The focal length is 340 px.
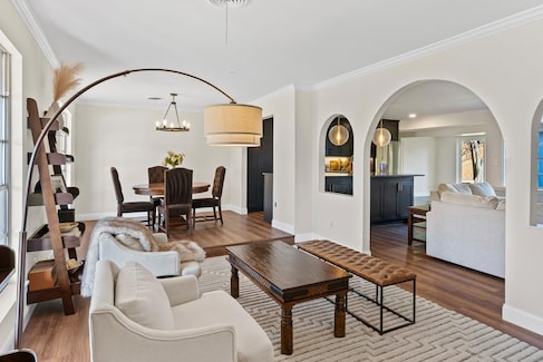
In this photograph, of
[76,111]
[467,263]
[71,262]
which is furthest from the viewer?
[76,111]

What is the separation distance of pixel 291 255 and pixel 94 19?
2727 millimetres

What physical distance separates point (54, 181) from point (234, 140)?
2002mm

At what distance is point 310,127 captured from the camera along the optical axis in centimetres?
564

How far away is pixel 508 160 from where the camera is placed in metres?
2.83

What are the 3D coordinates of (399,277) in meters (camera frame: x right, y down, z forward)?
(1.00, 0.75, 2.68)

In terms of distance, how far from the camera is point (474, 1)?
2474mm

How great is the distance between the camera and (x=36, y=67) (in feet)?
11.1

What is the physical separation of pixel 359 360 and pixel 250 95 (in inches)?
200

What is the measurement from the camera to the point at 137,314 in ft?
5.25

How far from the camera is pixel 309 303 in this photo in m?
3.27

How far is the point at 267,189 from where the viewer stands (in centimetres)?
697

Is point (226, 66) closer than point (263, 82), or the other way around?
point (226, 66)

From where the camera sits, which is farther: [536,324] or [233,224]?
[233,224]

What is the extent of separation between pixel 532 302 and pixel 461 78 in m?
2.06

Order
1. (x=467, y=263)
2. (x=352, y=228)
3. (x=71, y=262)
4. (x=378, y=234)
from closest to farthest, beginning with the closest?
(x=71, y=262) → (x=467, y=263) → (x=352, y=228) → (x=378, y=234)

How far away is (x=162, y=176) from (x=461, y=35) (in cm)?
612

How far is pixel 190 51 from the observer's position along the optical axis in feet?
12.6

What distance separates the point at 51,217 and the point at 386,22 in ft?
10.9

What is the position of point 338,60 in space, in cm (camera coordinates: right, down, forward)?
(83, -148, 412)

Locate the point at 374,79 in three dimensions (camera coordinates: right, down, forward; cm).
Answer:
(134, -133, 436)

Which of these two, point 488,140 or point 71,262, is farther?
point 488,140

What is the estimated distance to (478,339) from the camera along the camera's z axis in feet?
8.51
